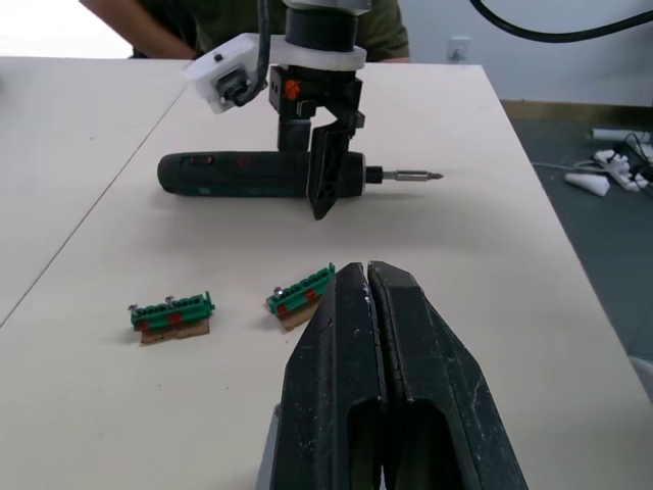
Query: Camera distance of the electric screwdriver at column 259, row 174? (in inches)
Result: 13.0 inches
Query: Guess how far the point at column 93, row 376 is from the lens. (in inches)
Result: 9.0 inches
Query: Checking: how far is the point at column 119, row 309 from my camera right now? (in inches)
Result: 10.4 inches
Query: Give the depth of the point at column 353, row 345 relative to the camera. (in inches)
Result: 2.6 inches
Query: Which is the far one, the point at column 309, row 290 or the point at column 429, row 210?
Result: the point at column 429, row 210
